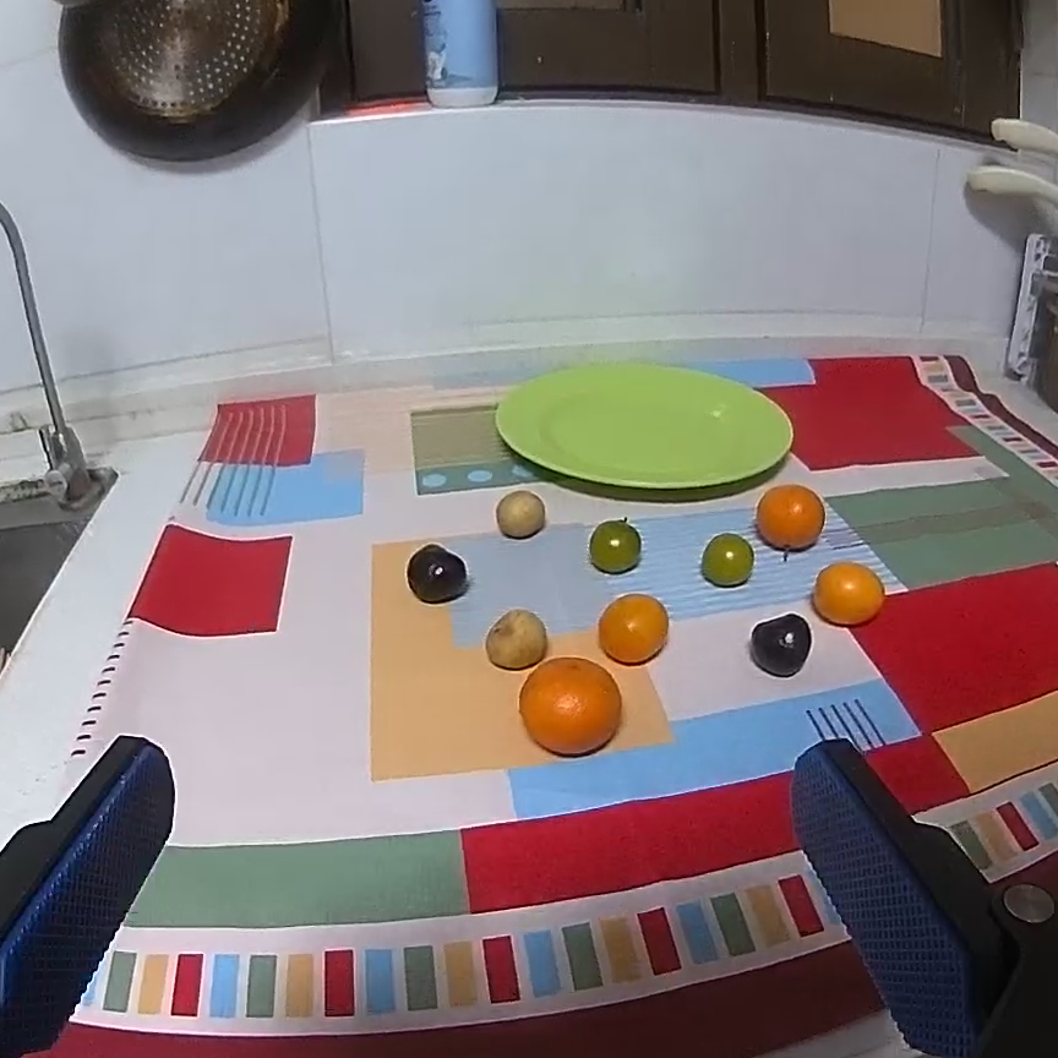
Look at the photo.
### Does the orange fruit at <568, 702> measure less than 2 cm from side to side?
No.

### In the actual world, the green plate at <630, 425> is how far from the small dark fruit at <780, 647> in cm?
That's roughly 28.0 cm.

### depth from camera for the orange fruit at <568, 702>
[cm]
About 28.6 cm.

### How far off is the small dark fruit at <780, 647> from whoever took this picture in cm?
The depth is 32.2 cm.

